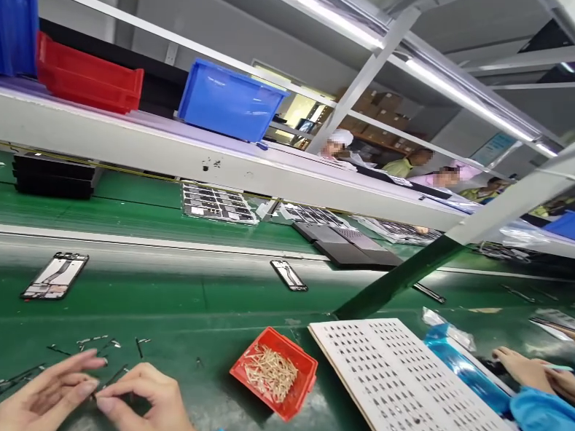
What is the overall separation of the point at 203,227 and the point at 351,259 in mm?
723

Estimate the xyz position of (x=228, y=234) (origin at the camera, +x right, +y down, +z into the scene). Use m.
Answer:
(-0.243, 0.105, 0.908)

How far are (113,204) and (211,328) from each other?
2.326ft

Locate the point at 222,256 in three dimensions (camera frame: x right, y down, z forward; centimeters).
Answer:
(-22.4, 19.0, 75.6)

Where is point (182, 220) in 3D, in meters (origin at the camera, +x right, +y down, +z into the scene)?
(-0.413, 0.023, 0.835)

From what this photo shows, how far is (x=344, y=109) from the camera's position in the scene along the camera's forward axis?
956mm

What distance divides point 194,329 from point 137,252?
0.336 meters

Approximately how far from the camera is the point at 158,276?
53.7 cm

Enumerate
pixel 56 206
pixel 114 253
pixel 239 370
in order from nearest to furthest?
pixel 239 370 → pixel 114 253 → pixel 56 206

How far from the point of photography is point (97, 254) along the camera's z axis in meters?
0.511

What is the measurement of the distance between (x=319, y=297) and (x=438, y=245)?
38.7 cm

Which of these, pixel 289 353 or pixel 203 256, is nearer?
pixel 289 353

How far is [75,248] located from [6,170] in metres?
0.596

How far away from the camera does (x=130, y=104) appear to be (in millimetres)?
259

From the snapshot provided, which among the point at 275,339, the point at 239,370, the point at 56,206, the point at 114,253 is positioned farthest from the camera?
the point at 56,206

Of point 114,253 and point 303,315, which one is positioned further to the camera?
point 303,315

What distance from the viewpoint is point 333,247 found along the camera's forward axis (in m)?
1.204

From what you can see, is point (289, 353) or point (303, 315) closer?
point (289, 353)

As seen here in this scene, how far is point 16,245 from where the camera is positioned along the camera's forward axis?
0.408 m

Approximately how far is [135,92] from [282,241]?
3.043ft

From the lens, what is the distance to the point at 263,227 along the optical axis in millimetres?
1153

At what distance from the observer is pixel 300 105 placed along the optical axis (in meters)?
3.057

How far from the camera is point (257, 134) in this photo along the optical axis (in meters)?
0.532
